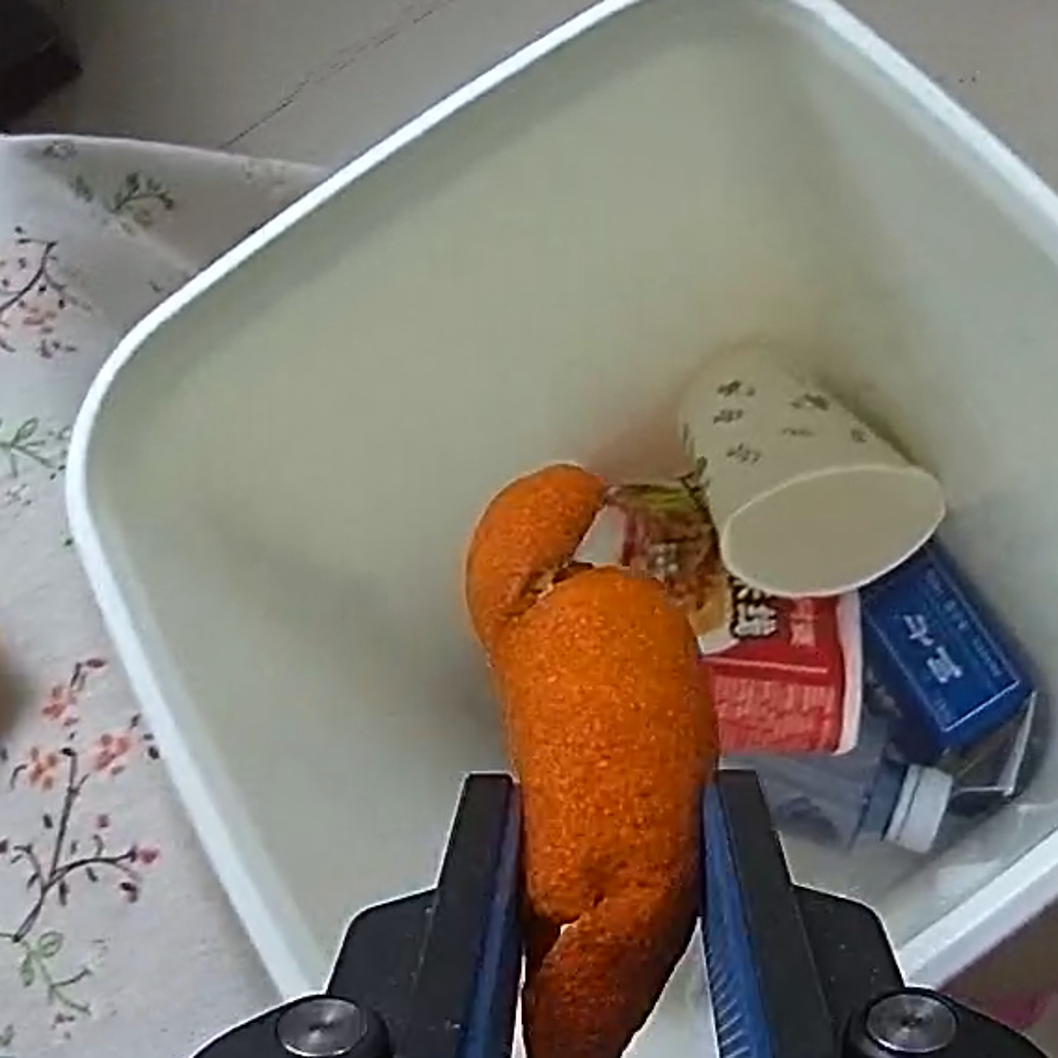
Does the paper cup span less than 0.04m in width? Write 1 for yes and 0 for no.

0

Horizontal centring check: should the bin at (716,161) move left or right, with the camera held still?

left

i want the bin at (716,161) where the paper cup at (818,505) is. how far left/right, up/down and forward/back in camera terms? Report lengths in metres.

0.038m to the right / 0.096m down / 0.058m forward

